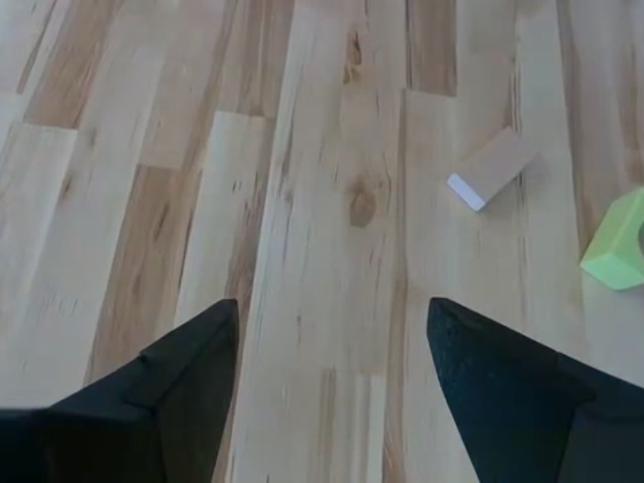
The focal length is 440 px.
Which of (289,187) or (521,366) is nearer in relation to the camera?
(521,366)

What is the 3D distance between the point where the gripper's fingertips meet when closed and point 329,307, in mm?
167

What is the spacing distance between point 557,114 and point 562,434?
345 millimetres

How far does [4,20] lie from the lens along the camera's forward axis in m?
0.30

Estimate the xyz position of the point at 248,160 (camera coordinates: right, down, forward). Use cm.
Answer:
(-5.1, -5.6, 29.8)

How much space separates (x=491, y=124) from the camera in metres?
0.34

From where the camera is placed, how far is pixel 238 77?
1.042 ft

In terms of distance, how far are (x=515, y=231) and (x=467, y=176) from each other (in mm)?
52

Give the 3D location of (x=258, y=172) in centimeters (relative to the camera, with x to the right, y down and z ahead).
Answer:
(-4.4, -4.7, 29.6)

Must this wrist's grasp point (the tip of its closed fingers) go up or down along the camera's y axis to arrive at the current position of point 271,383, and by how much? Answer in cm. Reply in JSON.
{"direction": "down", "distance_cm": 6.4}

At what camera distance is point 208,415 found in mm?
79

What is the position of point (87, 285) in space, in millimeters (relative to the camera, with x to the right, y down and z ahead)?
(-143, 27, 258)

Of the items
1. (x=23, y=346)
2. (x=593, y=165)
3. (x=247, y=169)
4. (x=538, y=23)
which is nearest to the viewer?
(x=23, y=346)

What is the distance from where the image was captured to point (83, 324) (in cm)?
25.1

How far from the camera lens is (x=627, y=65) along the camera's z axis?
37.2cm

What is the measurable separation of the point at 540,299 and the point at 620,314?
0.06 m

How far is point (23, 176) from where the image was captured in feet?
0.89

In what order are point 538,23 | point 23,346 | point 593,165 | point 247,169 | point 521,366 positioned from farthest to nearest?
point 538,23
point 593,165
point 247,169
point 23,346
point 521,366

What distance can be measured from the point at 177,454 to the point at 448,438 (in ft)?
0.77

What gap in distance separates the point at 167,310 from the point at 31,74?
198 mm

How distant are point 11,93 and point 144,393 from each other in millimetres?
322

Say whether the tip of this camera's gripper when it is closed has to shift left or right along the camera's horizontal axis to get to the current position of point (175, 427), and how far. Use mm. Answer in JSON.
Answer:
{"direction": "left", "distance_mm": 26}

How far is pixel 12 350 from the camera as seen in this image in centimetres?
24.0

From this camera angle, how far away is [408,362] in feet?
0.89

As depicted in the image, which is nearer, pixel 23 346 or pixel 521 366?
pixel 521 366

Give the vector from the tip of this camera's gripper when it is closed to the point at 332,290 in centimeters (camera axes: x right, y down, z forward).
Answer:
(0.2, 1.1, 16.9)

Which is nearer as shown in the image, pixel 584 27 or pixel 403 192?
pixel 403 192
